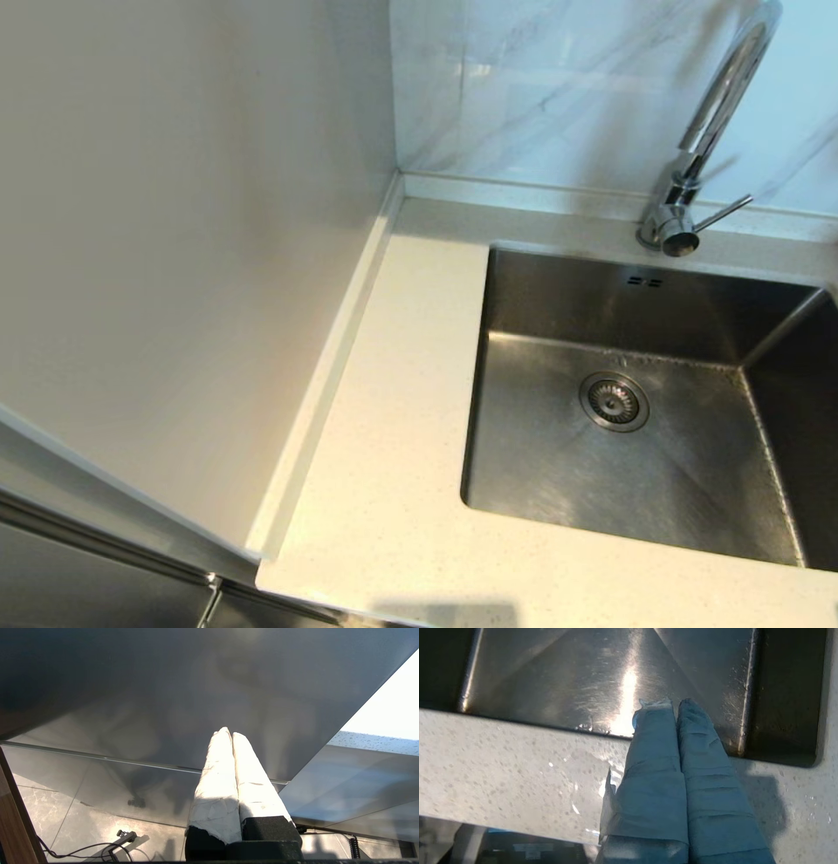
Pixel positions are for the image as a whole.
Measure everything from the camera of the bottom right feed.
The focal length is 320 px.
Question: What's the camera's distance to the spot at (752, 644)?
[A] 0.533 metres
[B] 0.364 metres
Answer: [A]

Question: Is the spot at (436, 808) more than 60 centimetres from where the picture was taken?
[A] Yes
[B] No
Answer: [B]

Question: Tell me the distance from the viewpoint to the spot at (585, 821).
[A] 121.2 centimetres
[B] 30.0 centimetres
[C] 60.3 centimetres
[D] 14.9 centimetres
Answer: [B]

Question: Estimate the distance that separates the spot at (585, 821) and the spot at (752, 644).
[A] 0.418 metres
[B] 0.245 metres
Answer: [A]

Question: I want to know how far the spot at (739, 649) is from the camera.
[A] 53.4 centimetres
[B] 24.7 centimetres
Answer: [A]

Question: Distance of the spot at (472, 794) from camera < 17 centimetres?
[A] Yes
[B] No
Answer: [B]

